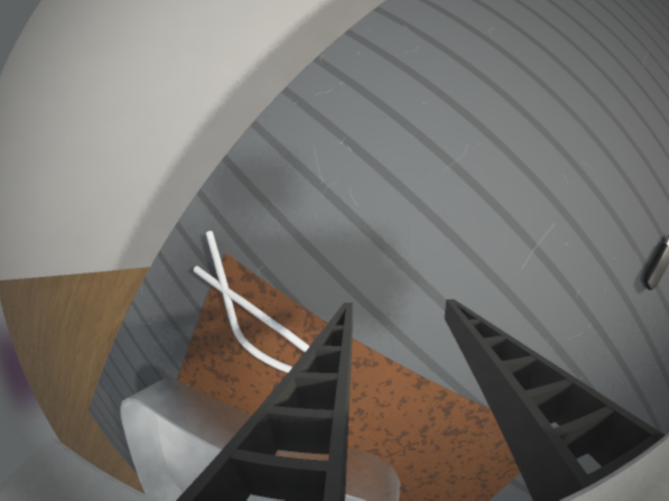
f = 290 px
find the forward offset of the plug from the fingertips along the gripper's pointing direction
Use cm. No need to be exact.
2 cm.
Say whether I should move up or down, in my camera's view, to point at the spot at column 429, row 391.
Down.
In the picture from the camera on the wrist, what's the up/down difference between the spot at column 355, row 352 and the gripper's direction line in cm? No need to be exact.
Down 5 cm.
Estimate how far from the lens the spot at column 425, row 333 is. Use cm. No need to be exact.
17 cm.
side-to-side offset of the plug from fingertips
Use cm. No need to be exact.
Right 22 cm.
